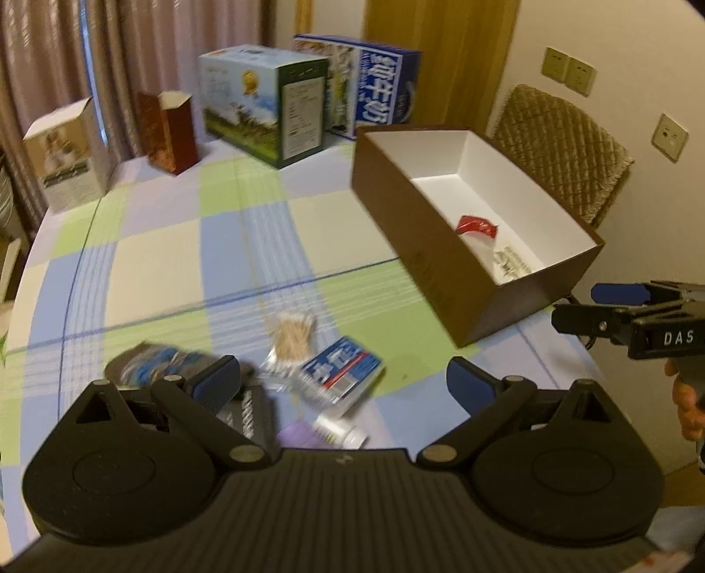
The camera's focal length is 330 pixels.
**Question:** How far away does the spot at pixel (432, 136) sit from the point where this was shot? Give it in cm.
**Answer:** 53 cm

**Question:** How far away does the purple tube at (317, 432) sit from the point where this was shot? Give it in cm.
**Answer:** 27 cm

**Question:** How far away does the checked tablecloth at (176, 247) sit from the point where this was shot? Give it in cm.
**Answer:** 43 cm

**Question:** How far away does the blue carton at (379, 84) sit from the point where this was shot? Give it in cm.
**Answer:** 56 cm

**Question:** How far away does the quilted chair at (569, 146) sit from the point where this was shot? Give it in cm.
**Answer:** 65 cm

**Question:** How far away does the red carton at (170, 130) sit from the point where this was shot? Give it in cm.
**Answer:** 48 cm

